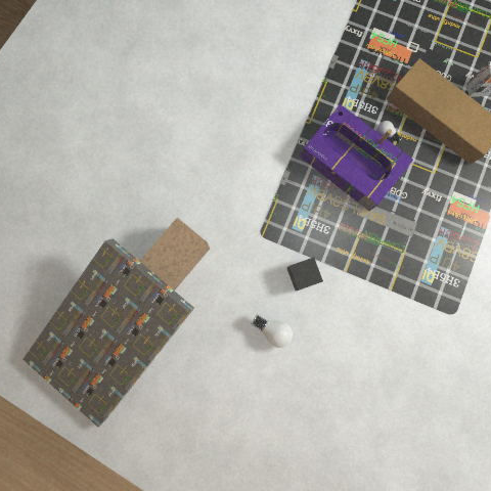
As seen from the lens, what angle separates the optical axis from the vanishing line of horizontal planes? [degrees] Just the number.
82
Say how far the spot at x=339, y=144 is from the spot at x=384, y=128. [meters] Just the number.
0.06
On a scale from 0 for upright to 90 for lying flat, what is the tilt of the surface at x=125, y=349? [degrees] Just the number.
70
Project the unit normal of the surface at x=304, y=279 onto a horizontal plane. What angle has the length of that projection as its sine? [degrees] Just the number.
0
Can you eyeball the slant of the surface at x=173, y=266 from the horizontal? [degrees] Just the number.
0
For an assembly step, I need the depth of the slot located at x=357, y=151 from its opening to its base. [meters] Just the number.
0.03
